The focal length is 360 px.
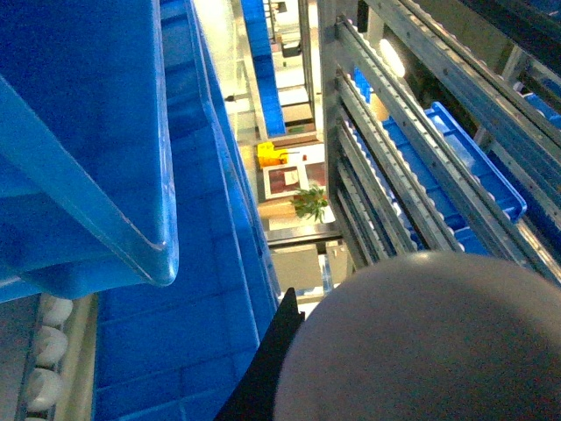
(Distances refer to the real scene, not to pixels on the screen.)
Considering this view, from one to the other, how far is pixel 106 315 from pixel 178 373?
10.0cm

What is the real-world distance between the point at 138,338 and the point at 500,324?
347 mm

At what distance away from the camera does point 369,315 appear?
0.075 m

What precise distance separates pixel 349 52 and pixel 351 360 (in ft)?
2.982

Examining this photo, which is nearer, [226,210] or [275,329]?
[275,329]

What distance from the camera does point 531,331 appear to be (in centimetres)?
6.3

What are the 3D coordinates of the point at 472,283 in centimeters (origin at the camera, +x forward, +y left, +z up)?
(7.1, -3.8, -1.3)

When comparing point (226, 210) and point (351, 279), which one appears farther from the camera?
point (226, 210)

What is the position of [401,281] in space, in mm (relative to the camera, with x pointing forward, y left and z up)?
(77, -25, -14)

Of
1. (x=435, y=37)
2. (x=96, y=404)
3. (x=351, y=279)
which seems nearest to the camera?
(x=351, y=279)

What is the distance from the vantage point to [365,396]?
6.5 centimetres

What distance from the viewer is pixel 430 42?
59.4 centimetres

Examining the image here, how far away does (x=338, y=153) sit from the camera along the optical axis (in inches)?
48.94

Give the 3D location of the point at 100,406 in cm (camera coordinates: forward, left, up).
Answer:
(31.0, 16.3, -16.6)

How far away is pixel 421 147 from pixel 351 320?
0.669 meters

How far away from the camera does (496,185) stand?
0.940 m

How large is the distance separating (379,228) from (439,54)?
21.04 inches

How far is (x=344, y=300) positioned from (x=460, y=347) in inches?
1.01

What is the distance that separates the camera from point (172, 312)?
0.356 meters

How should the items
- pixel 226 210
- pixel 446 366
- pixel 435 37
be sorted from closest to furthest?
pixel 446 366 → pixel 226 210 → pixel 435 37

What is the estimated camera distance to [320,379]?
0.238 ft

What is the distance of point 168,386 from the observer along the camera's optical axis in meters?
0.317

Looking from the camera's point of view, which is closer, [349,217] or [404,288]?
[404,288]
